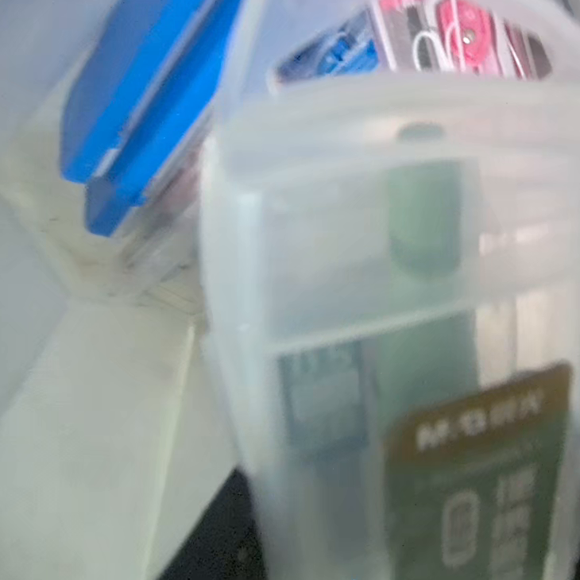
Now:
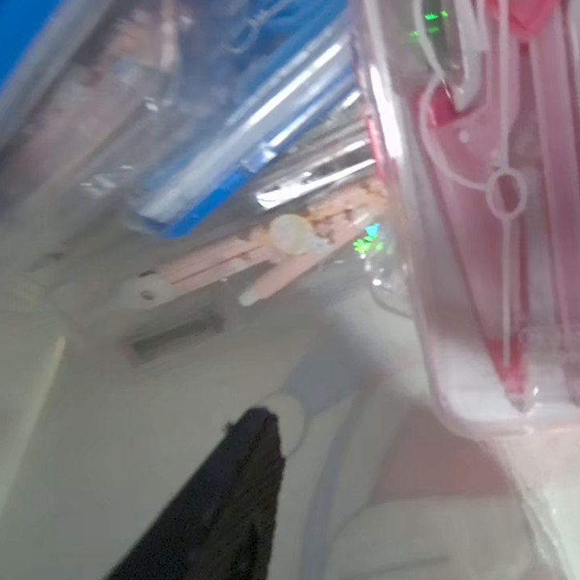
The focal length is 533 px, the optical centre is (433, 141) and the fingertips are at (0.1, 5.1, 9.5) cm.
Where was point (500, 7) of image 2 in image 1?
[459, 50]
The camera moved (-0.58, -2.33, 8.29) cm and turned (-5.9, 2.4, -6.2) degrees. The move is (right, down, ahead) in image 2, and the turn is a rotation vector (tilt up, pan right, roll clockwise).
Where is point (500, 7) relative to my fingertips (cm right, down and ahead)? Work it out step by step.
In image 1: (459, 50)
Lens distortion: small
With the camera's turn undone = (459, 50) rotated by (5.9, -2.4, 6.2) degrees = (450, -5)
Shift in x = 450 - 500 = -50 px
Pixels from centre = 450 - 433 = 17 px
Depth = (focal length × move right - pixels from centre × move ahead) / shift = (533 × (-0.58) - 17 × 8.29) / (-50) = (-309.14 - 140.93) / (-50) = -450.07 / (-50) = 9.0 cm
Right of the camera ≈ 1.1 cm
Down from the camera ≈ -2.1 cm
Offset = (right, down, depth) - fingertips = (1.1, -2.1, 9.0) - (0.1, 5.1, 9.5) = (1.0, -7.2, -0.5) cm
Between the fingers? no
